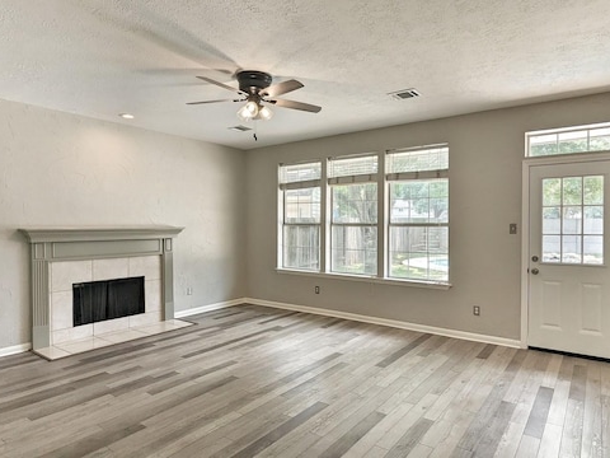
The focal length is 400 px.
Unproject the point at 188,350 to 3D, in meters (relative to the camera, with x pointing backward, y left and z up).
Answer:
(-4.44, 1.27, -1.33)

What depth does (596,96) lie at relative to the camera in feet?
12.6

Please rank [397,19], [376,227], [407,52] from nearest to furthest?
[397,19]
[407,52]
[376,227]

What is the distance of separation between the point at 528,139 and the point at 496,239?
3.85 feet

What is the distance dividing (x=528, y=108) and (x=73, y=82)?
4634 mm

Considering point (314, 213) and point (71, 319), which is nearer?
point (71, 319)

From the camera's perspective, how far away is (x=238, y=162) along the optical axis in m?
6.92

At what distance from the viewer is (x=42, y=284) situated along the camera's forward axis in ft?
15.2

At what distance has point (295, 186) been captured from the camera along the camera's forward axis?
6442mm

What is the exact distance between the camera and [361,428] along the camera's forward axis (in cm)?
274

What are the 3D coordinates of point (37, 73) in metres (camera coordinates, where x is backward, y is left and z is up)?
(-3.63, 2.34, 1.37)

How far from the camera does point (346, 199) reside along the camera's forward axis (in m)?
5.92

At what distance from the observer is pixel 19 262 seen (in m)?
4.55

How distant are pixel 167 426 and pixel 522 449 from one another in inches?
92.9

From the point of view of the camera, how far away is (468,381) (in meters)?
3.45

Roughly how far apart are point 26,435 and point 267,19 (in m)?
3.20

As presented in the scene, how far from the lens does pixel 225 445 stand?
2569mm

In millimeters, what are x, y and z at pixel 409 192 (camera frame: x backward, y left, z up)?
(-5242, -1411, 485)

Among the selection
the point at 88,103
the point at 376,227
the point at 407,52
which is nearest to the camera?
the point at 407,52

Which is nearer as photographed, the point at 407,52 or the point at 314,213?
the point at 407,52

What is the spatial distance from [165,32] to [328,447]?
9.84ft

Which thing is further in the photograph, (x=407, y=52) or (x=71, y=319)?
(x=71, y=319)

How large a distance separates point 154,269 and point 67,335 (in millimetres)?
1300
